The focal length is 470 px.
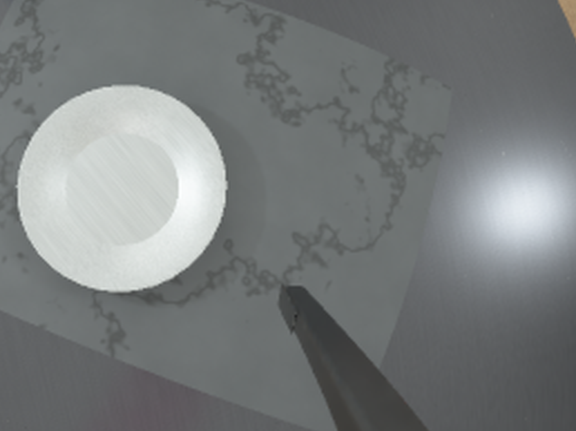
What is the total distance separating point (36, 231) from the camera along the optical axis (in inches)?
11.97

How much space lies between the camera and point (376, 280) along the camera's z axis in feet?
1.232

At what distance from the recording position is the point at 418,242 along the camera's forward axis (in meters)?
0.389

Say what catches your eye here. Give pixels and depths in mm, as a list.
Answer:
- plate (121, 188): 335 mm

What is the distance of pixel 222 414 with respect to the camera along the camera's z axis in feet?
1.099

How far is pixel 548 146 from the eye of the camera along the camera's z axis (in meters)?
0.442

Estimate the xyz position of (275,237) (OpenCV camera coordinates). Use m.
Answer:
(-0.009, 0.017, 0.361)

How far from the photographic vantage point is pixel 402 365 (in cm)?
37.4

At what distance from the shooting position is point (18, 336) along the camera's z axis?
0.306 m

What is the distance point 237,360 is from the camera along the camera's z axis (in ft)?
1.122
